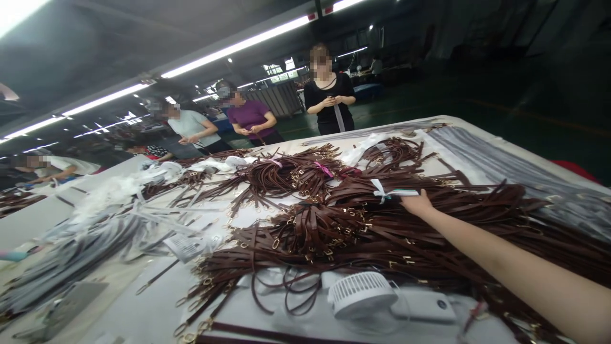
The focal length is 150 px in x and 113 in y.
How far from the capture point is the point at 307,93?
1.448 m

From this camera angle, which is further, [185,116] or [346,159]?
[185,116]

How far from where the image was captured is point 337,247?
1.924ft

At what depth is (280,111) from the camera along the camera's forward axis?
5.920 m

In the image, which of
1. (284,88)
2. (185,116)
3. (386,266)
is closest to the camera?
(386,266)

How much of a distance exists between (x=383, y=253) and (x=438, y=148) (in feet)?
3.159

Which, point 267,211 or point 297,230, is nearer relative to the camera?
point 297,230

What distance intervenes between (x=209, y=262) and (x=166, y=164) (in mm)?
1881

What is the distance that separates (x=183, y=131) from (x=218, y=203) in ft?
4.958

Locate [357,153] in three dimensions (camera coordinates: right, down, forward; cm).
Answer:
(33.7, -18.8, 111.8)

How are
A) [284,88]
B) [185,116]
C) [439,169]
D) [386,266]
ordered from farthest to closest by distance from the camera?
[284,88] > [185,116] > [439,169] > [386,266]

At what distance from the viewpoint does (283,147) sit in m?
1.703

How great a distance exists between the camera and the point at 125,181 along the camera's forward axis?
67.50 inches

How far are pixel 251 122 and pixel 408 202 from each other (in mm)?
1779

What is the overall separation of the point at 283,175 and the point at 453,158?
3.545ft

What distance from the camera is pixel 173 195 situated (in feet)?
4.588

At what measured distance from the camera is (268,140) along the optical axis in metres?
1.779

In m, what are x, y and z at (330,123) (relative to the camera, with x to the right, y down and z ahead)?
(0.197, -0.693, 1.584)

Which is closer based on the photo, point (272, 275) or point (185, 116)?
point (272, 275)

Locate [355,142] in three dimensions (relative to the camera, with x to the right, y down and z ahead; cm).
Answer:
(39.1, -36.6, 135.1)

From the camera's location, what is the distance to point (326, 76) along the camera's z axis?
49.99 inches

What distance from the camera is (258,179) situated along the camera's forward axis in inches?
41.04

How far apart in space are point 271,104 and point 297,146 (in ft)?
18.838
